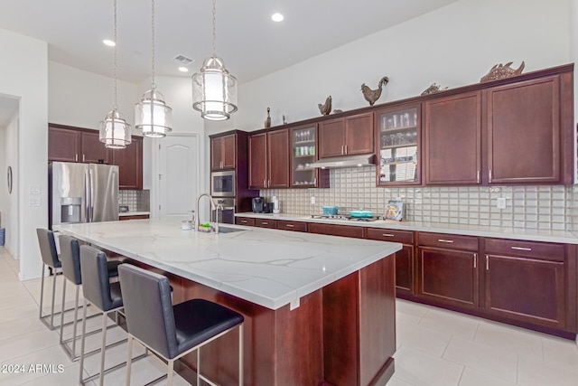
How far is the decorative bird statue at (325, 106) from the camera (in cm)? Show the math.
Opposite edges: (328, 96), (328, 115)
Actual span ~ 28.7 cm
Apparent span = 115 - 96 = 19 px
Focal length ~ 290 px
Distance from the camera = focal length * actual span / apparent span = 290 * 28.7 / 19 = 438.1 cm
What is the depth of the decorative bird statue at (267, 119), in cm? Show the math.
Opposite edges: (268, 107), (267, 128)
Actual span ~ 38.5 cm
Apparent span = sqrt((268 - 267)**2 + (128 - 107)**2) = 21 px
Distance from the camera = focal length * actual span / apparent span = 290 * 38.5 / 21 = 531.7 cm
